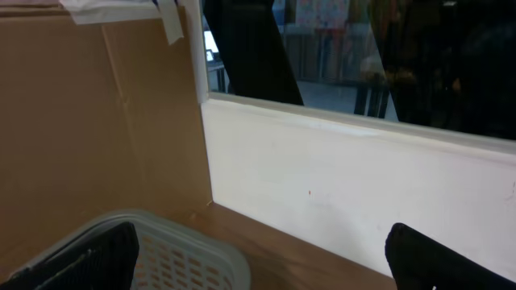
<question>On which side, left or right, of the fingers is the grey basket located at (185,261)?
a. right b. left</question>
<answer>b</answer>
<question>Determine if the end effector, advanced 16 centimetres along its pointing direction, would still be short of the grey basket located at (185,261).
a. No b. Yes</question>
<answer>b</answer>
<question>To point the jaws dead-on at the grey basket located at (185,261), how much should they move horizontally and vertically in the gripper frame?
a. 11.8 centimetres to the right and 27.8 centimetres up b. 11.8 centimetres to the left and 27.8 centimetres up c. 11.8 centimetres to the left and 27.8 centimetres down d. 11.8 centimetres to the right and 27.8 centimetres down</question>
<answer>c</answer>
